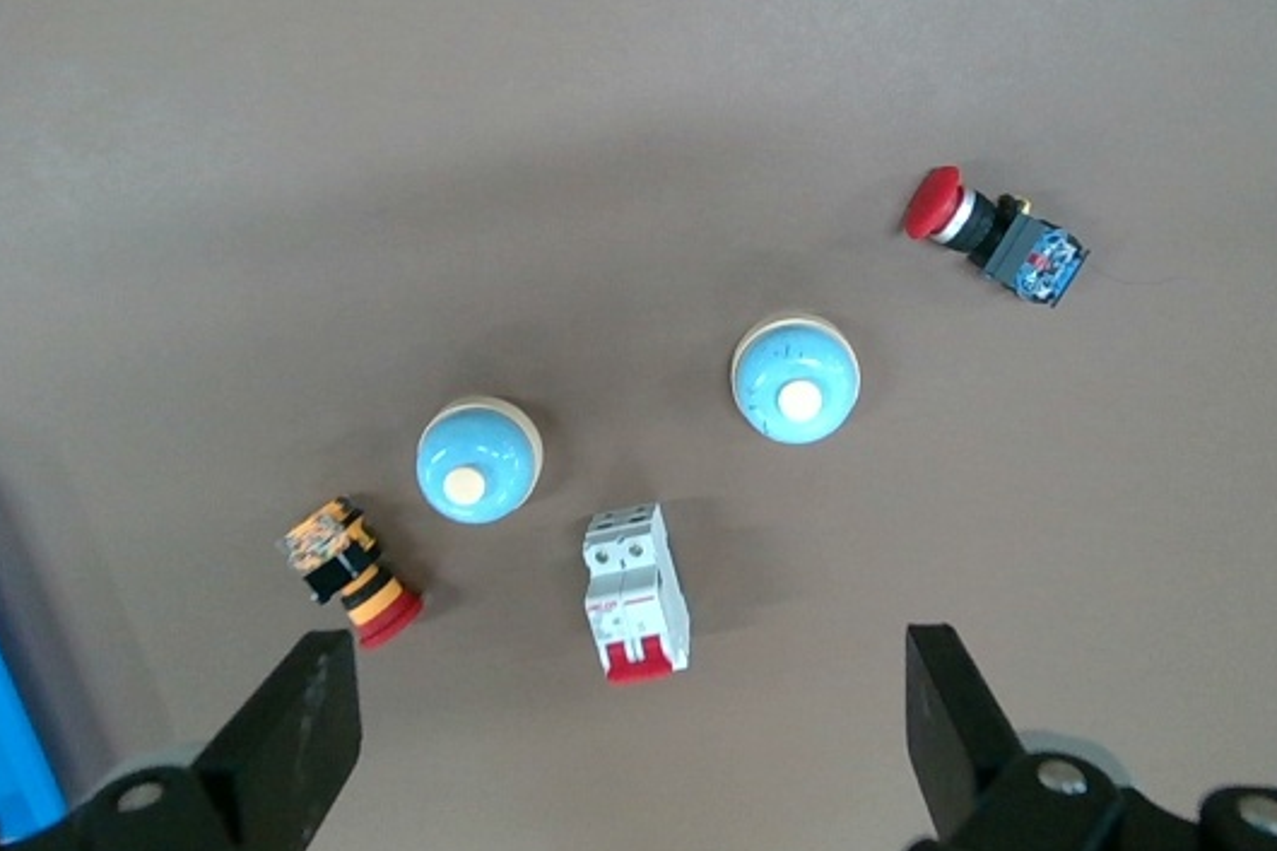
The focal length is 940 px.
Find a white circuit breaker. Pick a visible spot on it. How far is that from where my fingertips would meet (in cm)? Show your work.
Where the fingertips would meet: pixel (630, 644), depth ≈ 16.4 cm
White circuit breaker: pixel (634, 608), depth ≈ 44.2 cm
Forward = object depth - fingertip depth = 44.2 - 16.4 = 27.8 cm
Right of the fingertips ≈ -1.6 cm
Down from the fingertips ≈ 8.4 cm
Distance = √(forward² + right² + down²) = √(27.8² + (-1.6)² + 8.4²) = 29.1 cm
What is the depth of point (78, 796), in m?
0.555
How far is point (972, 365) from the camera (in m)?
0.474
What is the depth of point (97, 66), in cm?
45.7
